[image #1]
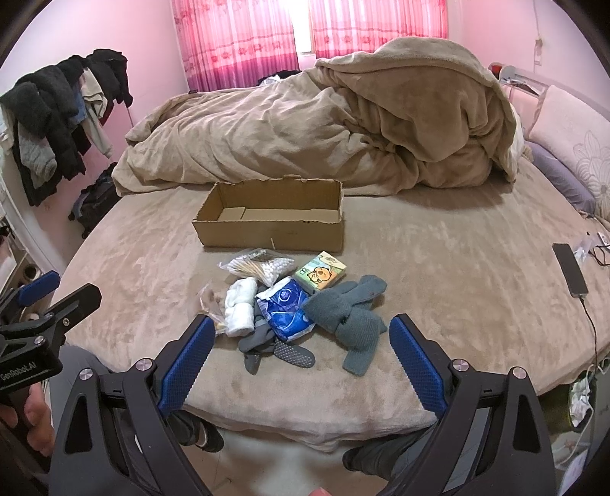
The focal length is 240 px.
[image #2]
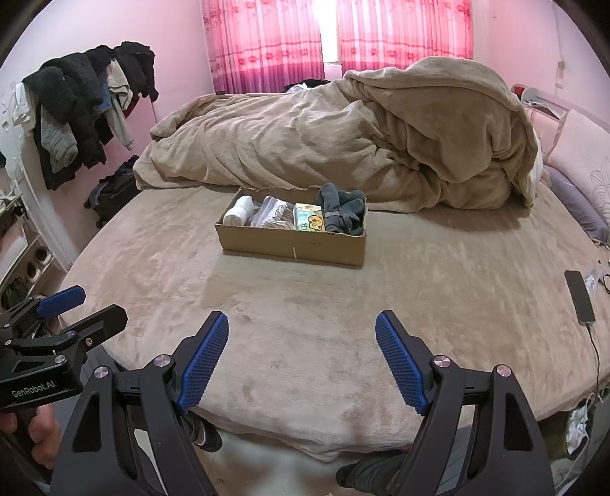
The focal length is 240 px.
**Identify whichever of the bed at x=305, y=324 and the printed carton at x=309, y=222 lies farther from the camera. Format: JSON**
{"estimate": "printed carton"}

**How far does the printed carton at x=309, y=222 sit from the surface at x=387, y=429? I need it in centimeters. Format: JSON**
{"estimate_cm": 32.3}

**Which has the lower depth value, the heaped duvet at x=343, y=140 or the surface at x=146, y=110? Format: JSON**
{"estimate": "heaped duvet at x=343, y=140"}

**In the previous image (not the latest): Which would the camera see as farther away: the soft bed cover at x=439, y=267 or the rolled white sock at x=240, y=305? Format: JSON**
{"estimate": "soft bed cover"}

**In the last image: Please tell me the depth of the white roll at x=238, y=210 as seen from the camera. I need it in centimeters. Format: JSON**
{"estimate_cm": 39.6}

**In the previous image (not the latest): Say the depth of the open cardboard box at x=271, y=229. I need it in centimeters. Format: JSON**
{"estimate_cm": 36.3}

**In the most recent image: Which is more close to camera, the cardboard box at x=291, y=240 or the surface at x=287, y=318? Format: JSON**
{"estimate": "surface at x=287, y=318"}

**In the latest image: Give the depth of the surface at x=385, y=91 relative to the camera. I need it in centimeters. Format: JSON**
{"estimate_cm": 38.7}

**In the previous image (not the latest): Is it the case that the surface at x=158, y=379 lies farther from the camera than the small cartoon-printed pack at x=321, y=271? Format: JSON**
{"estimate": false}

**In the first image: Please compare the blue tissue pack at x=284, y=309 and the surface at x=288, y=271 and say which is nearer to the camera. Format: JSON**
{"estimate": "blue tissue pack at x=284, y=309"}

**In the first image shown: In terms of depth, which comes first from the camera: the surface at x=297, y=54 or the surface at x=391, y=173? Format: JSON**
{"estimate": "surface at x=391, y=173"}

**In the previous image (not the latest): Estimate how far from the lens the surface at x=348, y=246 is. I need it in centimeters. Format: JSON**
{"estimate_cm": 40.1}

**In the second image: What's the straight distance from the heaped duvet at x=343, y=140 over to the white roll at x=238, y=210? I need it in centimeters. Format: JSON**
{"estimate_cm": 25.5}

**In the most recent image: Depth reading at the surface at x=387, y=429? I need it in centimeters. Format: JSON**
{"estimate_cm": 21.2}

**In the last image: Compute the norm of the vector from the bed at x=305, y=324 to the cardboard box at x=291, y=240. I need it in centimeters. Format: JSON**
{"estimate_cm": 13.3}

